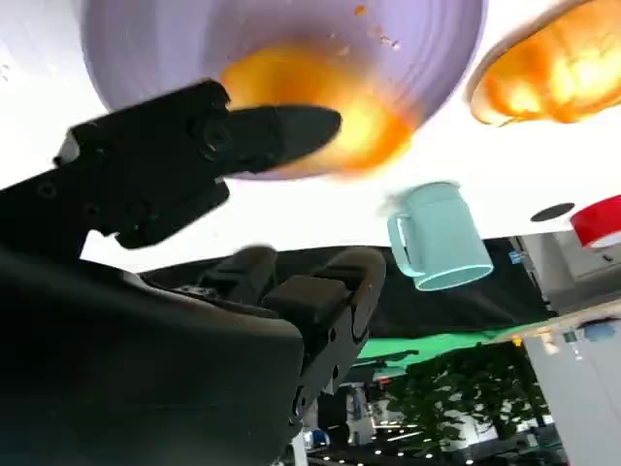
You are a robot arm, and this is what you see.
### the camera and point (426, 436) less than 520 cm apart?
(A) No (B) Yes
B

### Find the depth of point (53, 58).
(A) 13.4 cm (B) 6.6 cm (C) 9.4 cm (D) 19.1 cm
D

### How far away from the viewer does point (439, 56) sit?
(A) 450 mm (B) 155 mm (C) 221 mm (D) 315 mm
C

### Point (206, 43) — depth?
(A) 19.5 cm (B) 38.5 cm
A

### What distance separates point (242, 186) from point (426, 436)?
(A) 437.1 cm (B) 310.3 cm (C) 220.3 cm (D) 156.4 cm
A

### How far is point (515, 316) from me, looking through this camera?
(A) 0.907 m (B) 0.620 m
A

